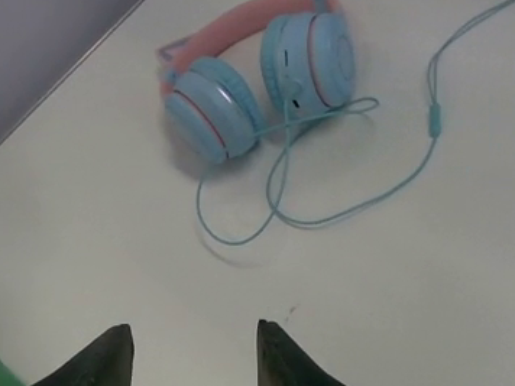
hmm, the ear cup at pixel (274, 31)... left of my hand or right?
Relative to my fingers, the ear cup at pixel (274, 31) is on my right.
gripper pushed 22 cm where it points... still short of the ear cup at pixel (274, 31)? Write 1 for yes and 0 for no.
1
